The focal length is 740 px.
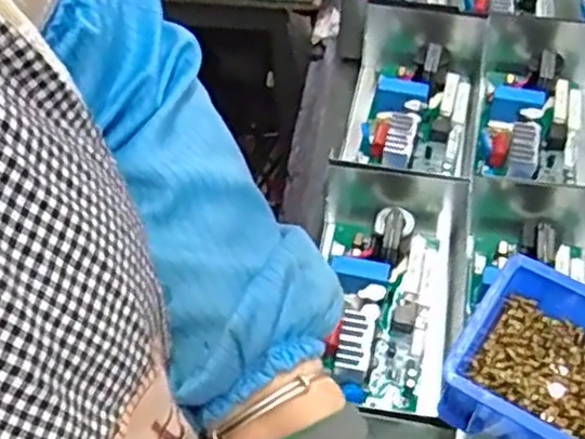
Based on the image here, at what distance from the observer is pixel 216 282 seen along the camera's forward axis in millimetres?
322

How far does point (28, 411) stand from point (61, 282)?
37 millimetres

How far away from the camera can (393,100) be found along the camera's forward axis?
640mm

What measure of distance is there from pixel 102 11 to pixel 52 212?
0.12m

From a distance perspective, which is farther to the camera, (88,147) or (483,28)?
(483,28)

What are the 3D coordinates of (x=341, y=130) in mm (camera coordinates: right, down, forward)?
(44, -77, 662)

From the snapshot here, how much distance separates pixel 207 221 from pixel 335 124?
1.155 feet

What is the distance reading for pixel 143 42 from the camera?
0.34m

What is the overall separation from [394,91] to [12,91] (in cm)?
45.8

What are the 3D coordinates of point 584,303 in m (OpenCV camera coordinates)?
(0.168, 0.049, 0.416)

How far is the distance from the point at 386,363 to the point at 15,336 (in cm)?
34.9

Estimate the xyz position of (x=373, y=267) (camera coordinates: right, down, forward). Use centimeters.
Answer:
(5.8, 3.5, 51.8)

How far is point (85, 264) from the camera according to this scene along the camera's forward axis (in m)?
0.22

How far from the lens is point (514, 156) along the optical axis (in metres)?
0.58

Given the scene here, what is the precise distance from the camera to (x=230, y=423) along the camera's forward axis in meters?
0.32

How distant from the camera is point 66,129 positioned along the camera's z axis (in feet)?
0.76

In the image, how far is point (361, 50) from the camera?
69.8 cm

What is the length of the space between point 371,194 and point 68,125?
0.38m

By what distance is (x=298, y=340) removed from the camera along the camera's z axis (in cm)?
32.9
